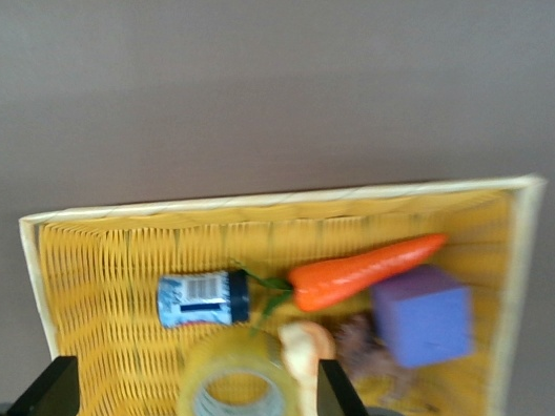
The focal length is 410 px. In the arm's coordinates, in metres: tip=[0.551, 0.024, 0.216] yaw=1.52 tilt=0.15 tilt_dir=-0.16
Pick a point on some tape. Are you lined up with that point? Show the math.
Tape: at (237, 402)
Where the gripper would land: (217, 225)
Offset right in the image ≈ 0.016 m
Offset up in the image ≈ -0.195 m
Image right, in the arm's axes = (cos(yaw), sin(yaw)) = (cos(1.52), sin(1.52)) = (0.051, 0.999)
Image up, in the arm's axes = (-sin(yaw), cos(yaw)) = (-0.999, 0.051)
Move = offset right * image right + offset up * image up = 0.016 * (0.051, 0.999) + (-0.195) * (-0.999, 0.051) = (0.196, 0.006) m
Target = tip + move = (0.551, 0.024) + (0.196, 0.006) = (0.747, 0.030) m
Distance to move = sqrt(0.196^2 + 0.006^2) = 0.196 m
Lined up (within 0.02 m)? 0.196 >= 0.02, so no
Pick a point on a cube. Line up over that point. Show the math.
Cube: at (420, 305)
Where the gripper would land: (217, 225)
Offset right in the image ≈ 0.164 m
Offset up in the image ≈ -0.054 m
Image right, in the arm's axes = (cos(yaw), sin(yaw)) = (cos(1.52), sin(1.52)) = (0.051, 0.999)
Image up, in the arm's axes = (-sin(yaw), cos(yaw)) = (-0.999, 0.051)
Move = offset right * image right + offset up * image up = 0.164 * (0.051, 0.999) + (-0.054) * (-0.999, 0.051) = (0.062, 0.161) m
Target = tip + move = (0.551, 0.024) + (0.062, 0.161) = (0.613, 0.185) m
Distance to move = sqrt(0.062^2 + 0.161^2) = 0.173 m
Lined up already (within 0.02 m)? 0.173 >= 0.02, so no
